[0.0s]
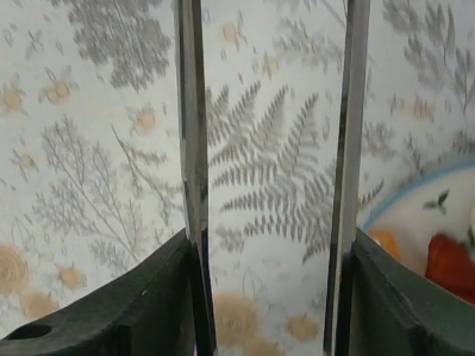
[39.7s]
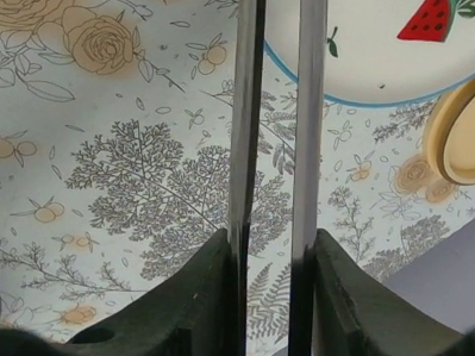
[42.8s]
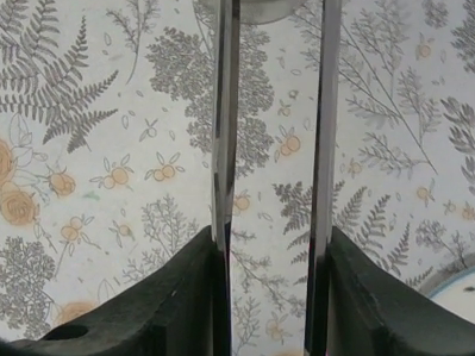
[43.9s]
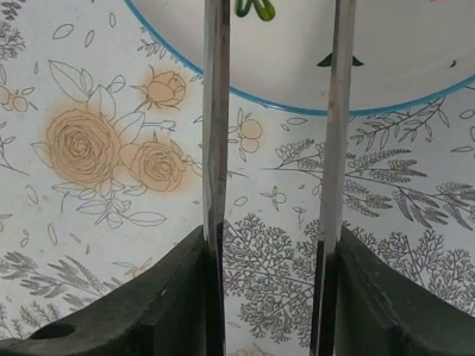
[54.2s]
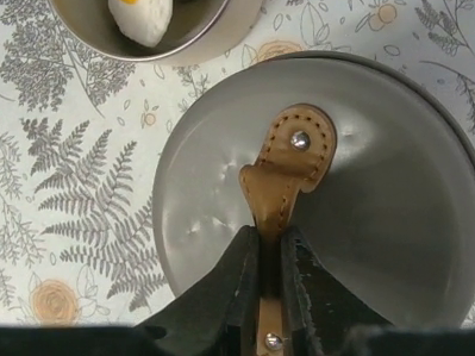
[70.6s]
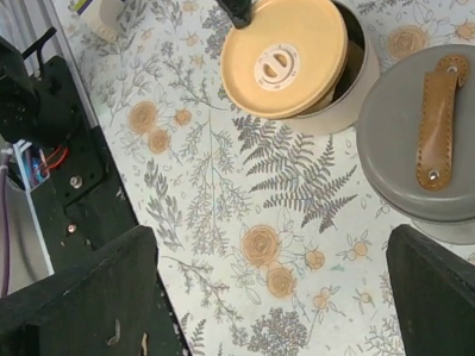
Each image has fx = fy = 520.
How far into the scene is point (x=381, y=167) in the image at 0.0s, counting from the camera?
Roughly 0.330 m
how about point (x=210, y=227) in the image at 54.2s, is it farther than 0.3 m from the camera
Nope
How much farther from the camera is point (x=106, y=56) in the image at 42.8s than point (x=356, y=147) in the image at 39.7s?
0.054 m
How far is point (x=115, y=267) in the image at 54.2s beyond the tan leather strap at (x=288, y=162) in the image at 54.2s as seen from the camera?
Roughly 0.231 m
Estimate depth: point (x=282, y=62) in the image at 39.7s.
Roughly 0.233 m
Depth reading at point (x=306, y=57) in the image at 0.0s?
Roughly 0.321 m
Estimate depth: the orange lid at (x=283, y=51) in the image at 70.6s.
Roughly 0.424 m
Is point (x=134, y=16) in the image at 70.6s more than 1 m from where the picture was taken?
Nope
